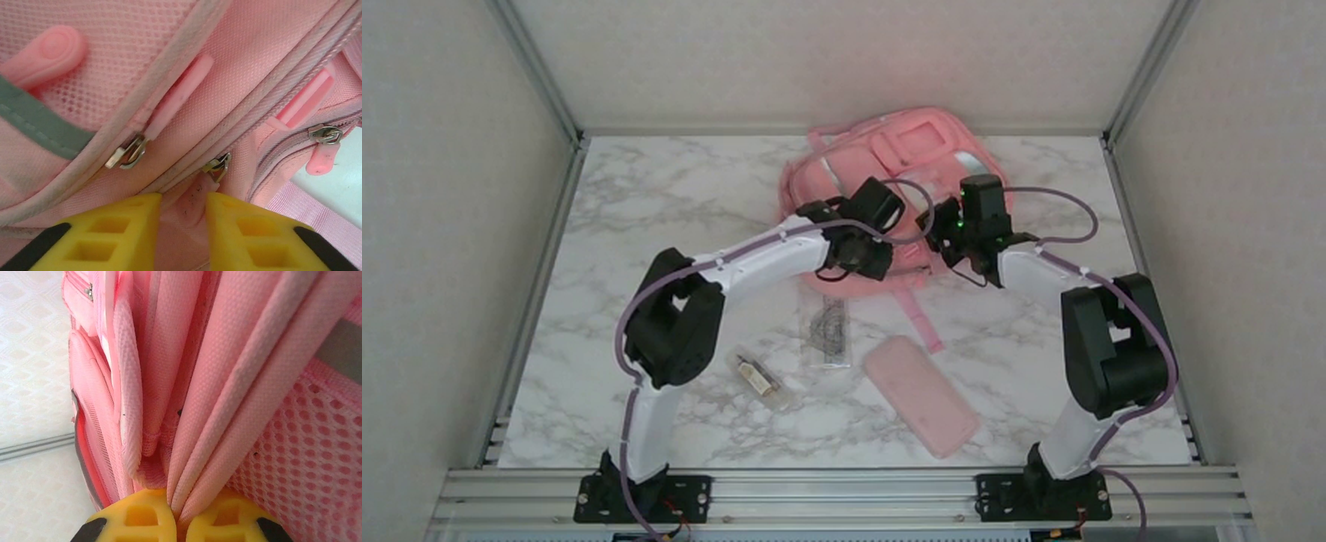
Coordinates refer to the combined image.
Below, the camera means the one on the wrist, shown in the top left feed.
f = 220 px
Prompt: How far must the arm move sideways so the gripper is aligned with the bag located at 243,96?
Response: 20 millimetres right.

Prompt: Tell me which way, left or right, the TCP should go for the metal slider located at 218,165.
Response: Right.

